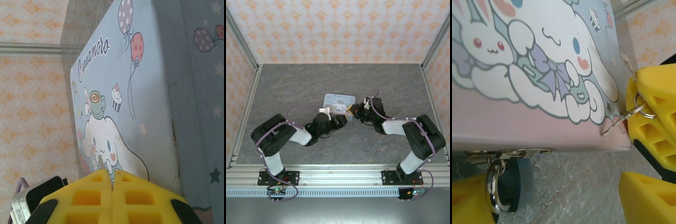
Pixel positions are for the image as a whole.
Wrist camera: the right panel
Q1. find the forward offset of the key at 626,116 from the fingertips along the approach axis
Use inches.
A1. 0.6in

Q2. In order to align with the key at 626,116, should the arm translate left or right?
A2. Right

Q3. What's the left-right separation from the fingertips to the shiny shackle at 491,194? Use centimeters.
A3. Left 2.8cm

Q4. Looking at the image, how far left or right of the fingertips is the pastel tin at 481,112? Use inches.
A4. Left 0.7in

